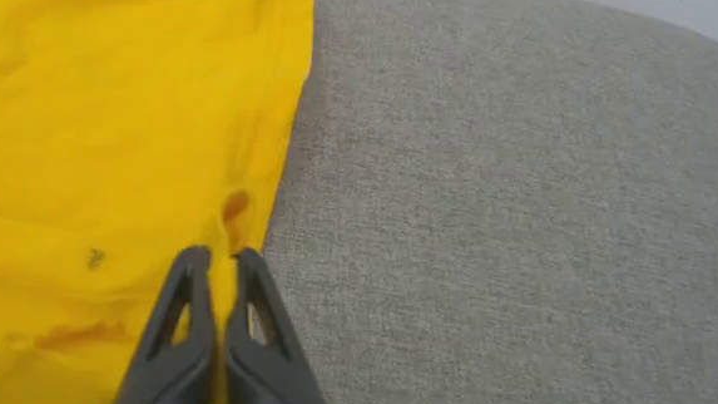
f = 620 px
farthest of the spot at pixel (186,383) and the spot at pixel (390,216)	spot at pixel (390,216)
the spot at pixel (489,47) vs the spot at pixel (261,230) farther	spot at pixel (489,47)
distance camera to the spot at pixel (465,399) (m)	0.190
